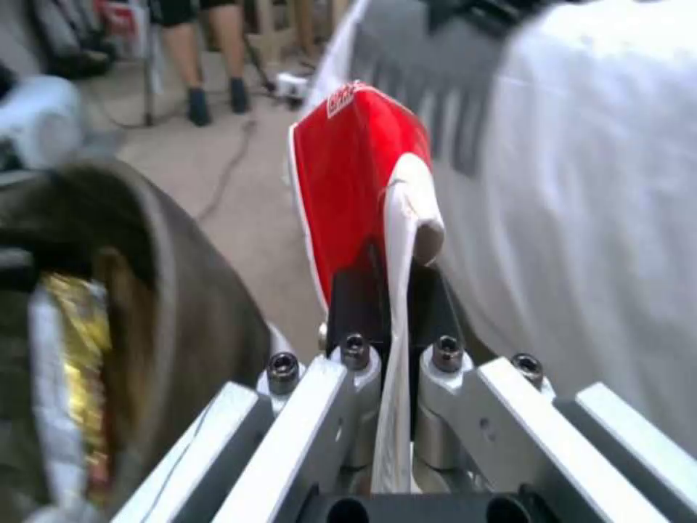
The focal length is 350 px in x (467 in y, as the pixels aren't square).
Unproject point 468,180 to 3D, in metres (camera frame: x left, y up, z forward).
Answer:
(-0.149, 0.075, 0.444)

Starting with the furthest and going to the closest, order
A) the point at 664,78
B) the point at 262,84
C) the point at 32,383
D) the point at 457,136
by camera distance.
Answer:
1. the point at 262,84
2. the point at 457,136
3. the point at 32,383
4. the point at 664,78

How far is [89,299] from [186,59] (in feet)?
5.188

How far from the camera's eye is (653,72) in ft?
0.858

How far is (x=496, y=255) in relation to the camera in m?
0.412

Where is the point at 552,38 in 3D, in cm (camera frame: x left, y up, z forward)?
(-19.7, 16.2, 34.0)

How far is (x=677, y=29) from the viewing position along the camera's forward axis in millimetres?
256

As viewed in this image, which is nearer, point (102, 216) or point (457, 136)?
point (102, 216)

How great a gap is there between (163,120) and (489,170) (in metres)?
1.948

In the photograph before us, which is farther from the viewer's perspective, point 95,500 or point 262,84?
point 262,84

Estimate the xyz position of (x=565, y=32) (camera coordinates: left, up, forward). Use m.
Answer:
(-0.204, 0.162, 0.332)

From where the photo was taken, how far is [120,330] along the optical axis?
0.329m

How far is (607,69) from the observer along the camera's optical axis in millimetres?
291

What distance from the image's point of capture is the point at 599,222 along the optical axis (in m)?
0.297

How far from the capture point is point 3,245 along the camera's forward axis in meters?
0.307

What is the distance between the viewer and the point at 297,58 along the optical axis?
7.293 ft

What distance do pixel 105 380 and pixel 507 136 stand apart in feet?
1.435

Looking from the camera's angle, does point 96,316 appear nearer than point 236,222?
Yes

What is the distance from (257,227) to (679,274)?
1103mm

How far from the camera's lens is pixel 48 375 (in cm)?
30.4

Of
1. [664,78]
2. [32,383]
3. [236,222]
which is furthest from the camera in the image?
[236,222]

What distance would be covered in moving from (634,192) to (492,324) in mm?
203

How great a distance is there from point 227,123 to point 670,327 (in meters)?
1.851
